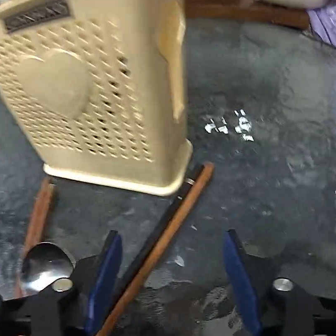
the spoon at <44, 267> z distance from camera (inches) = 5.7
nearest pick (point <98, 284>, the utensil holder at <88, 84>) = point <98, 284>
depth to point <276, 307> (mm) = 68
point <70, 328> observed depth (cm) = 6.2
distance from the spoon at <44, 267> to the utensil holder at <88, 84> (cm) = 11.8
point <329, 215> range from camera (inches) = 6.6
